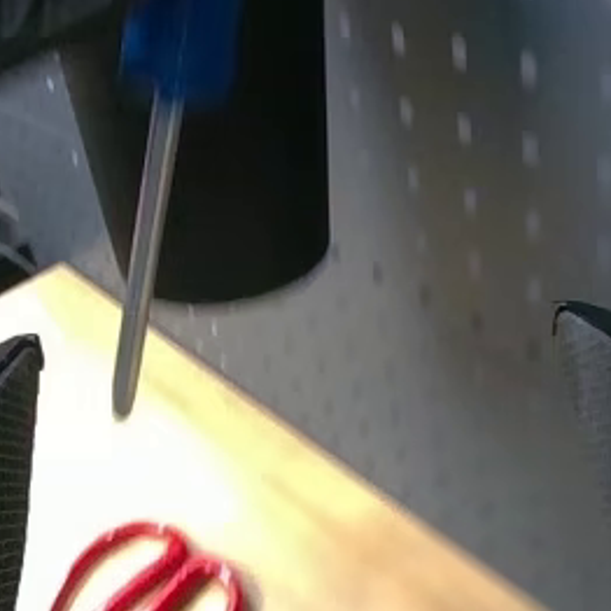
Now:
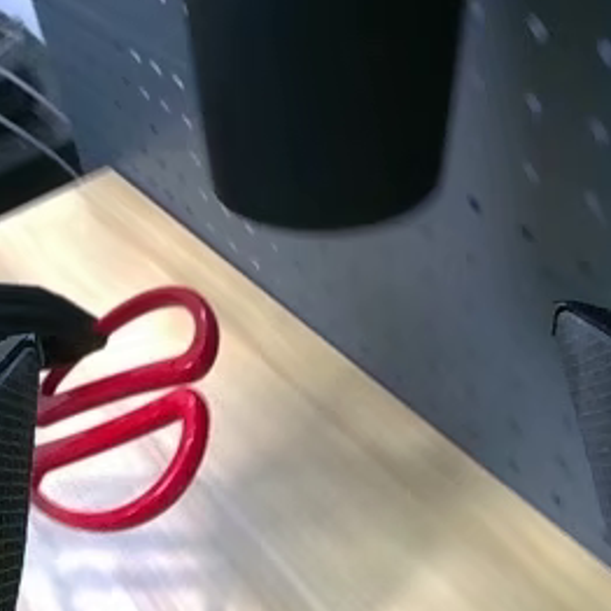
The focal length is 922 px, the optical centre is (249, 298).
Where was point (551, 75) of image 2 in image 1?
[423, 152]
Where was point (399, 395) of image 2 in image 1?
[341, 462]
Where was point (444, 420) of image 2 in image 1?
[382, 483]
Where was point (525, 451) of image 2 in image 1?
[456, 506]
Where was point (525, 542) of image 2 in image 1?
[466, 595]
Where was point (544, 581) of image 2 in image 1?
out of view
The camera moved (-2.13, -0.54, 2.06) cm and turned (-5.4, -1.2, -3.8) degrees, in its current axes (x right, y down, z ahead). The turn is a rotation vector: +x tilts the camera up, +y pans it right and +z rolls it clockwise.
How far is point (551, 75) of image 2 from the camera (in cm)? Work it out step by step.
In image 1: (423, 152)
Lens distortion: small
Corrected for the turn = (423, 152) rotated by (5.4, 1.2, 3.8) degrees = (459, 73)
Disparity in x = 459 - 551 = -92 px
Pixels from centre = 459 - 249 = 210 px
Depth = (focal length * move right - pixels from centre * move ahead) / disparity = (922 * (-2.13) - 210 * 2.06) / (-92) = (-1963.86 - 432.6) / (-92) = -2396.46 / (-92) = 26.0 cm
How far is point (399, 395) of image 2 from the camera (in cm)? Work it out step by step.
In image 1: (341, 462)
Lens distortion: small
Corrected for the turn = (341, 462) rotated by (5.4, 1.2, 3.8) degrees = (351, 380)
Disparity in x = 351 - 399 = -48 px
Pixels from centre = 351 - 249 = 102 px
Depth = (focal length * move right - pixels from centre * move ahead) / disparity = (922 * (-2.13) - 102 * 2.06) / (-48) = (-1963.86 - 210.12) / (-48) = -2173.98 / (-48) = 45.3 cm
